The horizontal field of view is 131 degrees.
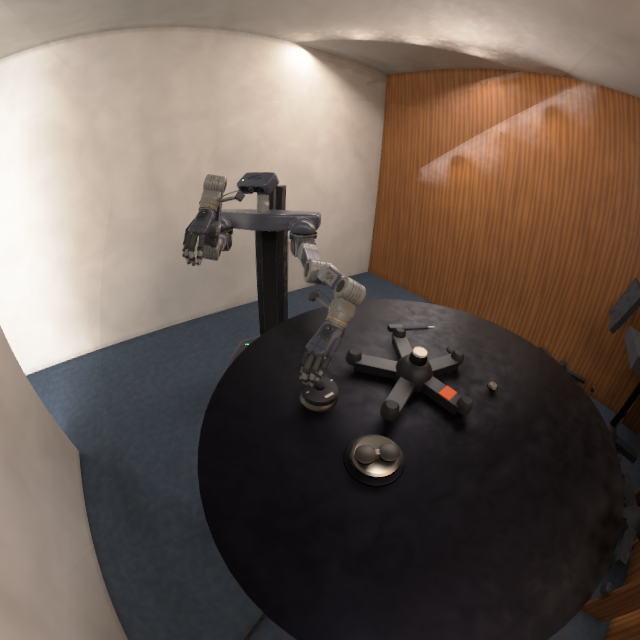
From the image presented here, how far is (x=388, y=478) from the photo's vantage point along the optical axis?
0.54 m

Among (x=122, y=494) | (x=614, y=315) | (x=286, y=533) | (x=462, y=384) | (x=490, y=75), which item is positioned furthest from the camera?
(x=490, y=75)

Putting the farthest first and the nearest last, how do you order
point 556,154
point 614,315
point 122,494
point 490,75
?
point 490,75
point 556,154
point 614,315
point 122,494

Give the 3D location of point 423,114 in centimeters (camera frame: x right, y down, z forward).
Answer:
(111.8, -222.0, 231.9)

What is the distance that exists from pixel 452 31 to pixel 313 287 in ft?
9.75

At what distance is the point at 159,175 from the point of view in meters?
1.74

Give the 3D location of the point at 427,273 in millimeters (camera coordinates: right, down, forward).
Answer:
(1231, -532, 3023)

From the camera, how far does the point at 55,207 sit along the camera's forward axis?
129.4 centimetres

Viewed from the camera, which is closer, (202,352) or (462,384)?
(462,384)

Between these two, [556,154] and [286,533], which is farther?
[556,154]

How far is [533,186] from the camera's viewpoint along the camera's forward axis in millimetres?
1758

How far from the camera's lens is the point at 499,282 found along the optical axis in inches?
92.10

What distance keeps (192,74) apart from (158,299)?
1956 millimetres

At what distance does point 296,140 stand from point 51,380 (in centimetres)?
310.7

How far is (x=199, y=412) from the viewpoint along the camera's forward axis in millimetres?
1592

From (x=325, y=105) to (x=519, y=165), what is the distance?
6.388 ft

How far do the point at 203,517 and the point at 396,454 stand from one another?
1073mm

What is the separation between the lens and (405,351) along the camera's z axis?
89.5cm

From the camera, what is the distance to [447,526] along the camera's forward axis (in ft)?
1.41

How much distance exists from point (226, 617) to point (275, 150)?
10.458 ft

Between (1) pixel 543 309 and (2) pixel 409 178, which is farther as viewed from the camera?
(2) pixel 409 178

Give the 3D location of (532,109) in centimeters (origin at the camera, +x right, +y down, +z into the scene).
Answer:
(185.1, -183.4, 143.9)

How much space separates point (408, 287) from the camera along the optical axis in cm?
330.8
